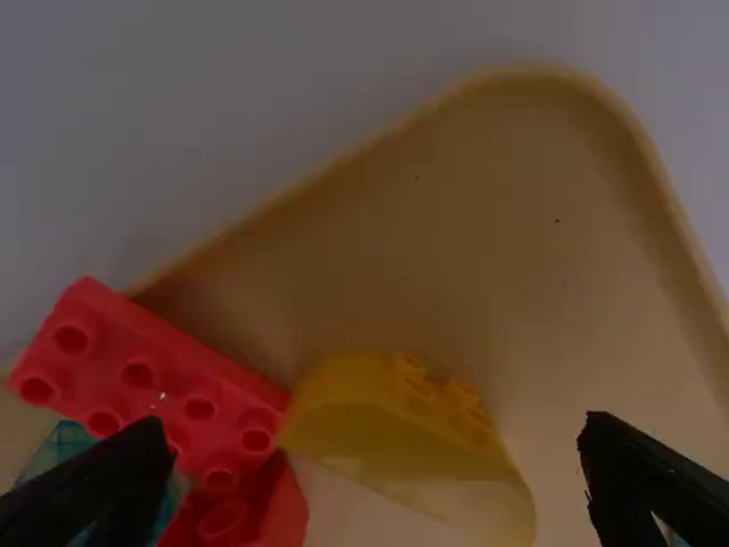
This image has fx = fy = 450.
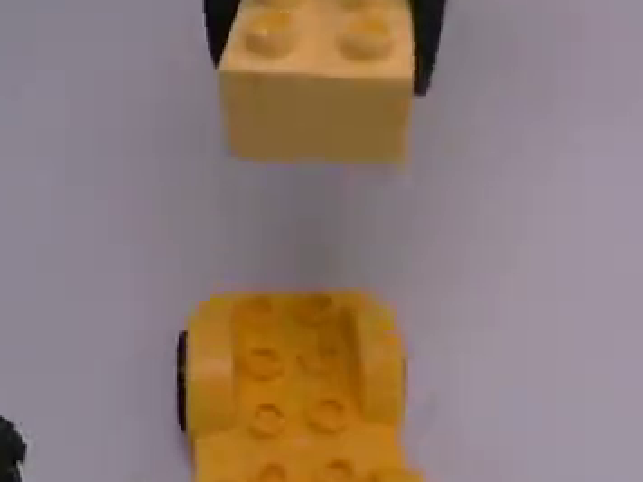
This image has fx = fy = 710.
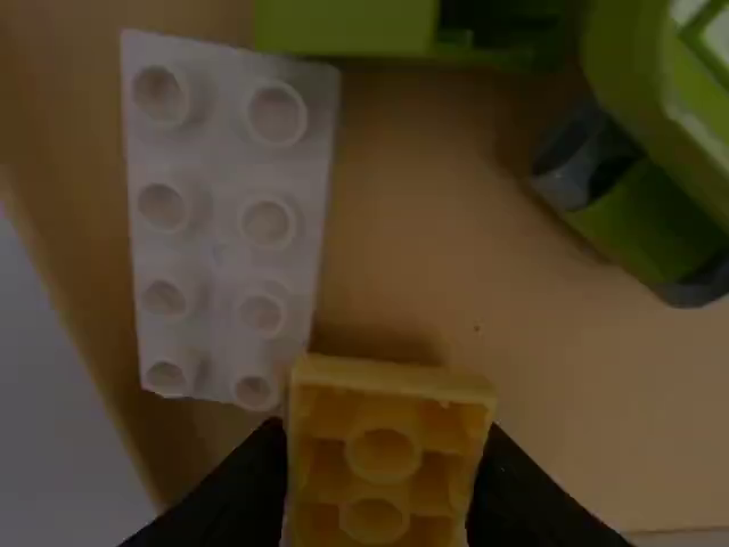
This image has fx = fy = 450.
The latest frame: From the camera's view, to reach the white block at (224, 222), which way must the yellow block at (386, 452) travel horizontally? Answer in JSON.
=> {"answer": "left"}
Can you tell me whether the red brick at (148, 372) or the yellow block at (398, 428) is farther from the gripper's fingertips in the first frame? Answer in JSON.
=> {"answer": "red brick"}
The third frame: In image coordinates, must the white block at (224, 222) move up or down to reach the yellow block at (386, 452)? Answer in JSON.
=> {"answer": "down"}
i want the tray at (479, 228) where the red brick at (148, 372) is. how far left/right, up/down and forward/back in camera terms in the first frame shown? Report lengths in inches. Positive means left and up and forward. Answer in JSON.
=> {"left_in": 3.3, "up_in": -1.4, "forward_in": -0.5}
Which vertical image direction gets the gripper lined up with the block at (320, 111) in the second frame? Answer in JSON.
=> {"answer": "up"}
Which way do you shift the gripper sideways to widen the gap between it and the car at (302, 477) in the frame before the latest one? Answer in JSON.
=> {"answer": "right"}
